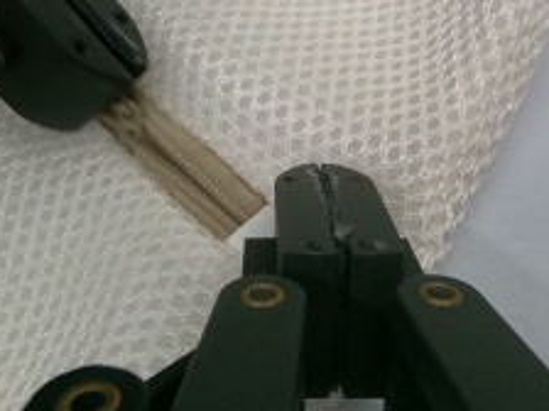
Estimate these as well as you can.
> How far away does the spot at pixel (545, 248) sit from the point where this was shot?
10.8 cm.
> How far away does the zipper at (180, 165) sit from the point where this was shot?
12.0 cm.
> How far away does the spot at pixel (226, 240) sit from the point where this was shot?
10.1 cm.
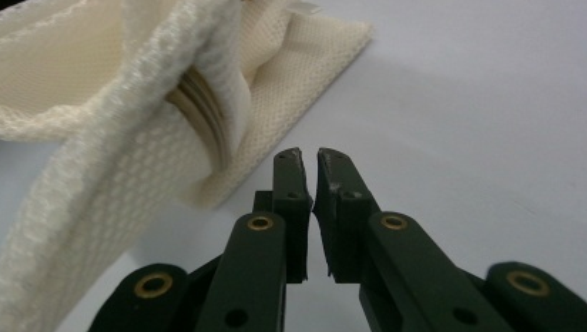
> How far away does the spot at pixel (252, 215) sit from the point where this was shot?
7.7 cm.
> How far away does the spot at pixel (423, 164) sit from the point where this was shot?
17.7 cm.
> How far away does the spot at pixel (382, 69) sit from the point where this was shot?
21.6 cm.
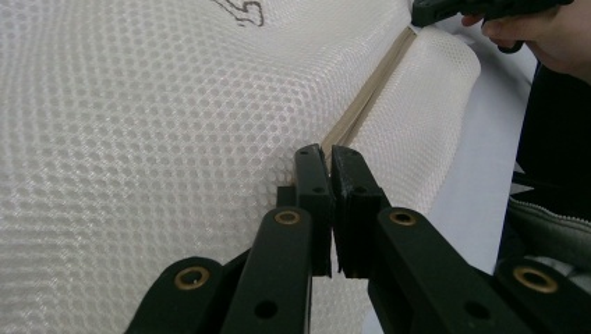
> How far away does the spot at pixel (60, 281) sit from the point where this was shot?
9.0 cm.
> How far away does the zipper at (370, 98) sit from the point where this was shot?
19.4 cm.
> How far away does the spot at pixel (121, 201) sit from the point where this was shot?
10.0 cm.
